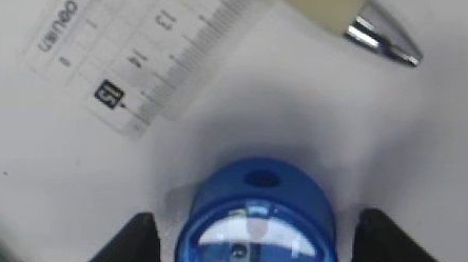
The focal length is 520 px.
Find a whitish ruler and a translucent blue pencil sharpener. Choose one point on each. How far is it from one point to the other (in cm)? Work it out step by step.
Whitish ruler: pixel (148, 5), depth ≈ 9.8 cm
Translucent blue pencil sharpener: pixel (256, 256), depth ≈ 11.2 cm
Difference across the image ≈ 5.5 cm
Depth difference = 11.2 − 9.8 = 1.4 cm
Straight-line distance = √(difference across the image² + depth difference²) = √(5.5² + 1.4²) = 5.7 cm
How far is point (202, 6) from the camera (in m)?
0.097
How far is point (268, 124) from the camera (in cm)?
11.8
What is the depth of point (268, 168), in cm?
11.6
